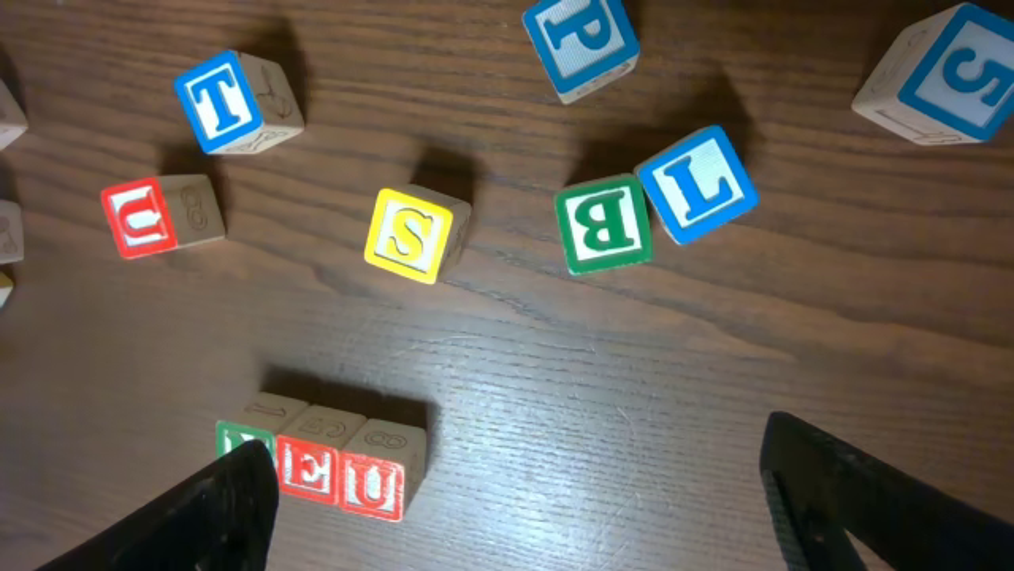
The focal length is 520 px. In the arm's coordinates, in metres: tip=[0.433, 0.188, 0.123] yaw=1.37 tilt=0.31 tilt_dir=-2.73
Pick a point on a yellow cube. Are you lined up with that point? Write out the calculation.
Yellow cube: pixel (420, 216)
Spot straight below the gripper: (559, 313)
Error right in the picture ≈ -0.049 m
Error up in the picture ≈ 0.042 m
Picture right, in the arm's axes = (cos(yaw), sin(yaw)) = (cos(1.37), sin(1.37)) = (0.199, 0.980)
Picture up, in the arm's axes = (-sin(yaw), cos(yaw)) = (-0.980, 0.199)
Move = error right * picture right + error up * picture up = -0.049 * (0.199, 0.980) + 0.042 * (-0.980, 0.199) = (-0.051, -0.040) m
Goal = tip + move = (0.433, 0.188) + (-0.051, -0.040) = (0.382, 0.148) m
Length of the move = sqrt((-0.051)^2 + (-0.040)^2) = 0.065 m
Lined up (within 0.02 m)? 0.065 >= 0.02, so no
